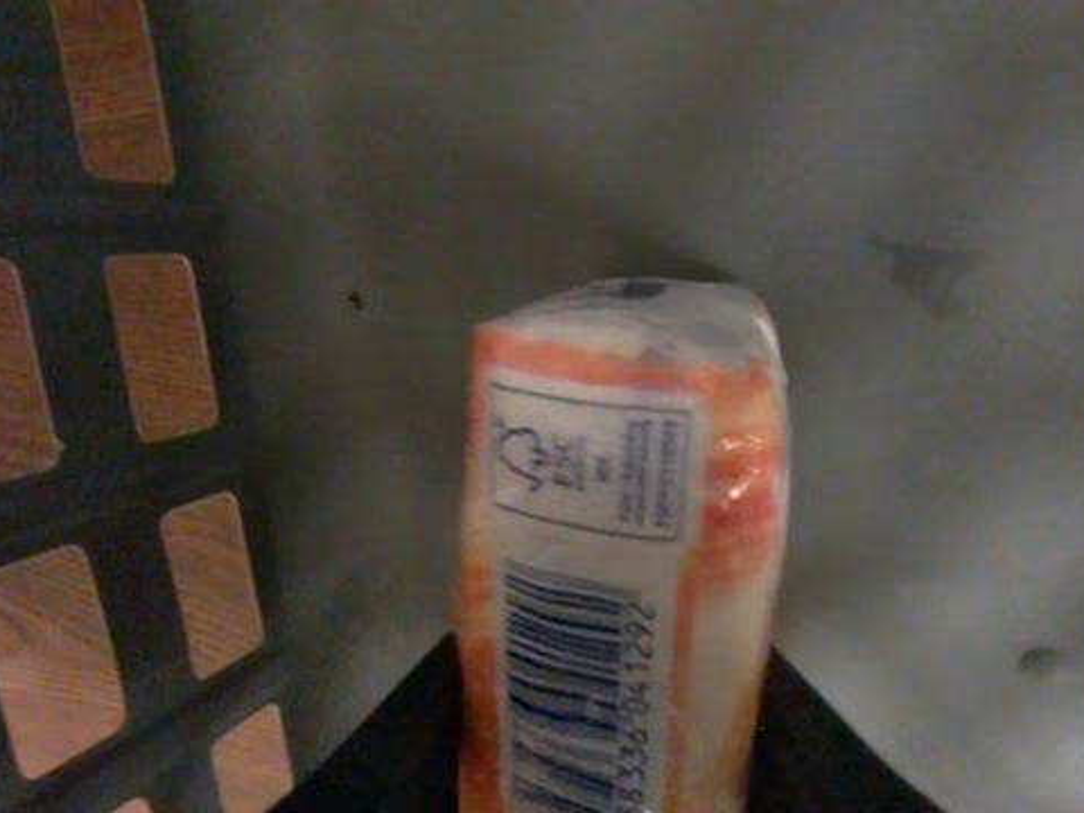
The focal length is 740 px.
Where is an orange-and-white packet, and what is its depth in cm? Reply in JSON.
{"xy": [617, 520], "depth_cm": 6.9}
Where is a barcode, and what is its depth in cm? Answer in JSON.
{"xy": [561, 678], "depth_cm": 7.3}
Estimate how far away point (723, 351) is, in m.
0.069
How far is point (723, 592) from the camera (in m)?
0.070
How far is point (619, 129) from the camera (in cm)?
10.0
